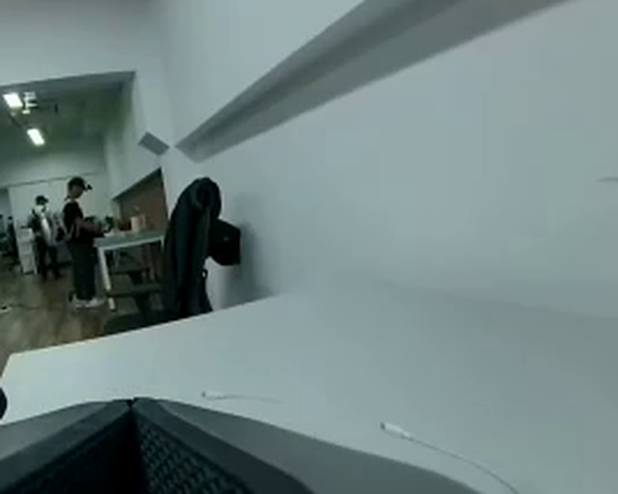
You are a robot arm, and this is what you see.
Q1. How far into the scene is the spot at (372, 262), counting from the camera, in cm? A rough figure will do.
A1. 127

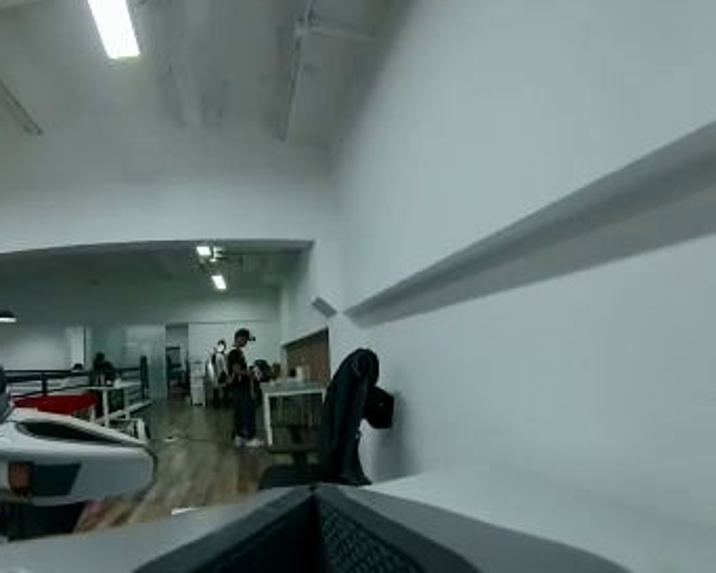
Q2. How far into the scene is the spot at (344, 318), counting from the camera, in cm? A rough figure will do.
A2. 273

